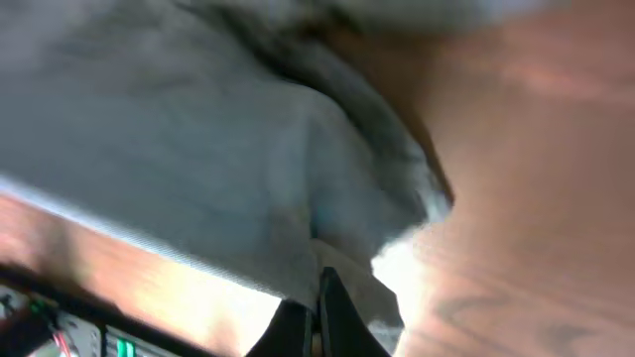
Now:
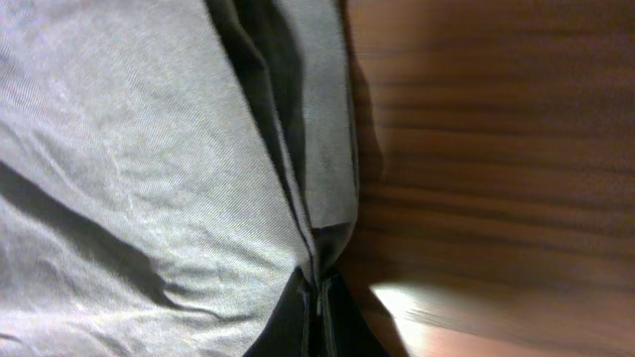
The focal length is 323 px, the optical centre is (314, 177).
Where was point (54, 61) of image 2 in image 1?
out of view
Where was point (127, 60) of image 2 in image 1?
out of view
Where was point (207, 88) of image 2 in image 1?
out of view
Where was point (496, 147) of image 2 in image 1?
out of view
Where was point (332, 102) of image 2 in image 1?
out of view
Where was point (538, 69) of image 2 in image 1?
out of view
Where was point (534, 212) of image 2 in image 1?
out of view
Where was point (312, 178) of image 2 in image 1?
out of view
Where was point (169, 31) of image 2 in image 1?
out of view
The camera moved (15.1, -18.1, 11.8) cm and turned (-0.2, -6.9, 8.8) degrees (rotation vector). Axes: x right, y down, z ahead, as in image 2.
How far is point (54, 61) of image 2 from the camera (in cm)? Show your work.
Match in image 1: out of view, so can't triangulate
Depth by eye: about 10.8 cm
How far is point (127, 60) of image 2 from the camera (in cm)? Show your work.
Match in image 1: out of view, so can't triangulate
Depth by eye: about 9.8 cm
